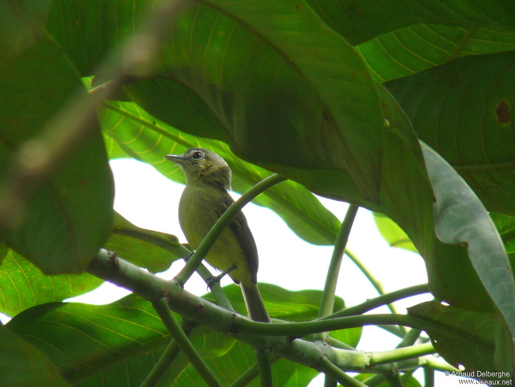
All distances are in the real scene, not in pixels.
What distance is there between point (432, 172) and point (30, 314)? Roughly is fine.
about 8 inches
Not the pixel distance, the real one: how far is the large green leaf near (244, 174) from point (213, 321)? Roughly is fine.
about 6 inches
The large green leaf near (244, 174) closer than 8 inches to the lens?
no
